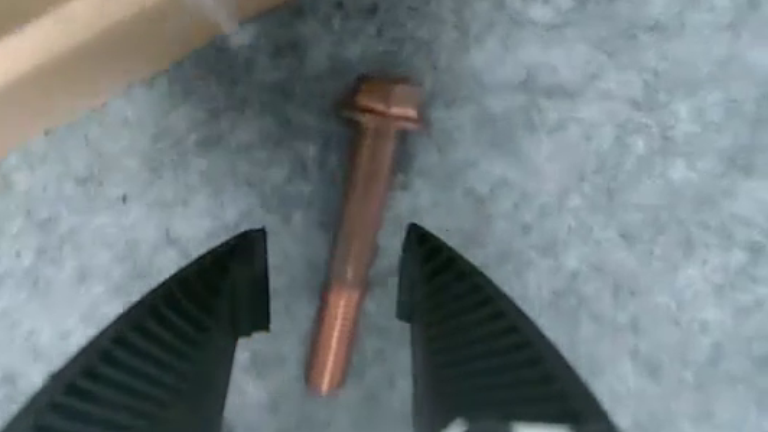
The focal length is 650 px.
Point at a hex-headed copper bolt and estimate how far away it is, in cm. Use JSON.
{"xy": [383, 106], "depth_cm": 14.1}
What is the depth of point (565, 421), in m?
0.076
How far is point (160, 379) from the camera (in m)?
0.092
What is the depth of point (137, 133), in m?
0.157
